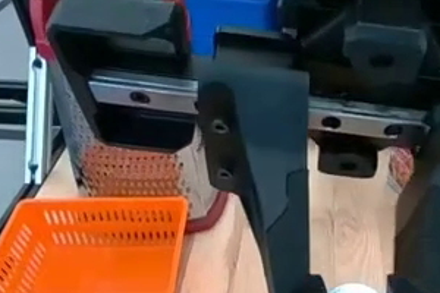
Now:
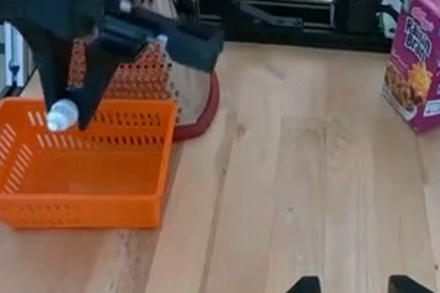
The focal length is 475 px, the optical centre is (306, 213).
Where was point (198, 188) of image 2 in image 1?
[208, 282]
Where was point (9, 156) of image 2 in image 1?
[24, 255]
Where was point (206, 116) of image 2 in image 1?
[215, 209]
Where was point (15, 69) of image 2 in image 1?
[34, 168]
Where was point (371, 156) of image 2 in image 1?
[379, 244]
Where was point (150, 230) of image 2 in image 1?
out of view
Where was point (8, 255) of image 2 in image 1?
out of view
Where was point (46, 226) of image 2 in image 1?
out of view
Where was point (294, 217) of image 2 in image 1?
out of view
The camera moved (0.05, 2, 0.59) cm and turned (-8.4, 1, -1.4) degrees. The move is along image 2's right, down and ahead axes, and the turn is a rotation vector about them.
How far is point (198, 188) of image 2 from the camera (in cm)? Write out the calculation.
Match in image 1: (208, 282)
Lens distortion: small
With the camera's turn undone = (208, 282) rotated by (8.4, -1, 1.4) degrees = (200, 210)
Shift in y = 210 − 188 = 22 px
Pixels from centre = 210 − 213 = -3 px
Depth = (focal length × move down − pixels from centre × move ahead) ÷ shift = (475 × 2 − (-3) × 0.59) ÷ 22 = (950 − (-1.77)) ÷ 22 = 951.77 ÷ 22 = 43.3 cm
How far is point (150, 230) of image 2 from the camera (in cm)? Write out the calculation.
Match in image 1: out of view, so can't triangulate
Depth by eye ≈ 40.6 cm
